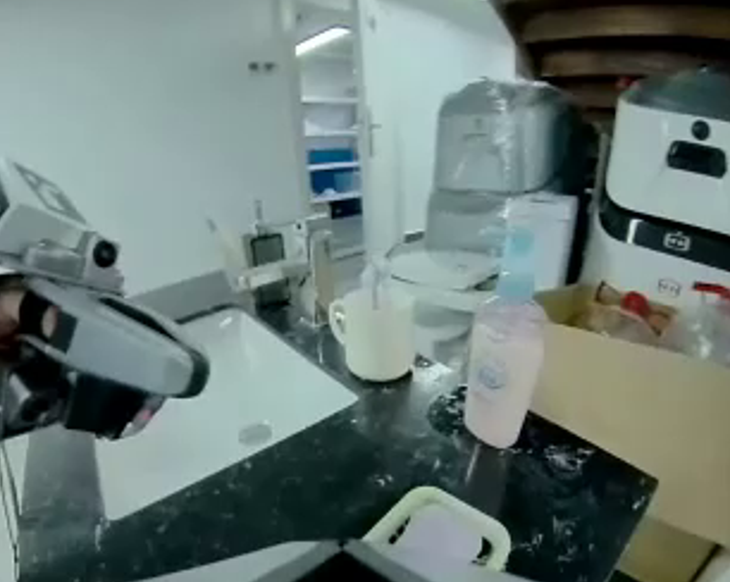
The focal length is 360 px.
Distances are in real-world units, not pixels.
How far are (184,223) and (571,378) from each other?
91.66 inches

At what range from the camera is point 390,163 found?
9.589 feet

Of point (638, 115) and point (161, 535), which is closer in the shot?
point (161, 535)

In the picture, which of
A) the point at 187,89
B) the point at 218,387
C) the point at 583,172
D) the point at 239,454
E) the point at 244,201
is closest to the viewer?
the point at 239,454

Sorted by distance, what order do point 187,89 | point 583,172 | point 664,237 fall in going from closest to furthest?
point 664,237 < point 583,172 < point 187,89

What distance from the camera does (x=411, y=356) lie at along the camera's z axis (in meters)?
0.427

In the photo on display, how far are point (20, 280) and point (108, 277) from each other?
0.072 meters

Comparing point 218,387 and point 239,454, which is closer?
point 239,454

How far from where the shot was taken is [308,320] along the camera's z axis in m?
0.596

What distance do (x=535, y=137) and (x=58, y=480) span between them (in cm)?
157.7

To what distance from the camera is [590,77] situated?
1822 millimetres

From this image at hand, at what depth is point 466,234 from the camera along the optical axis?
4.937ft

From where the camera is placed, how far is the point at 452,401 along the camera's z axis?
381 millimetres

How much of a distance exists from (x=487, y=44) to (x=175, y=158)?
334.1 centimetres

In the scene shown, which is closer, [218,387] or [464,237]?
[218,387]

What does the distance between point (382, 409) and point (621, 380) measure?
0.409 metres

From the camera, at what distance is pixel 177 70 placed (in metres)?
1.987

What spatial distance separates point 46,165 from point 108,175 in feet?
1.195

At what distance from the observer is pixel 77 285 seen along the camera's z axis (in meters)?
0.189

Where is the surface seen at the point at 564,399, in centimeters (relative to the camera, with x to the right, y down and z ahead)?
(34.5, 17.4, 55.5)

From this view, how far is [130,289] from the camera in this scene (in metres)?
2.061

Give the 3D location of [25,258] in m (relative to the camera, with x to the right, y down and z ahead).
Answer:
(-0.189, -0.028, 0.159)

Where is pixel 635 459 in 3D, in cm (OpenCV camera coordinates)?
(42.8, 24.1, 44.4)
